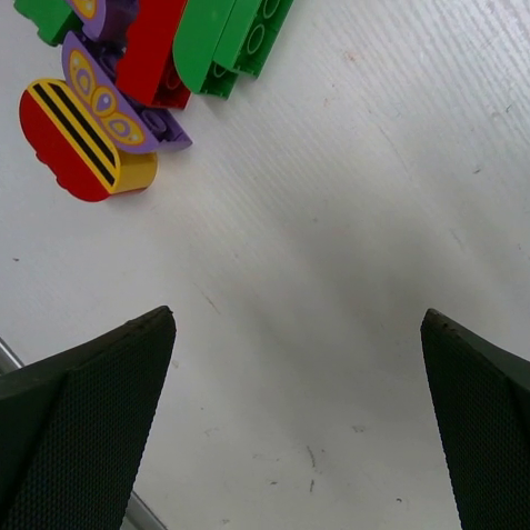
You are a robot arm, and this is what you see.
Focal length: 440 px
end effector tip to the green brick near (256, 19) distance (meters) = 0.125
